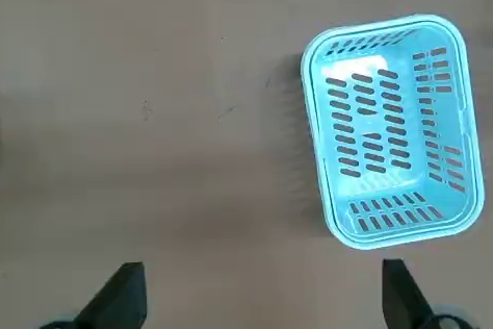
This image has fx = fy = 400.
Confirm or deny: the basket @ (x=391, y=130) is wider than 40 cm. Answer yes or no.
No
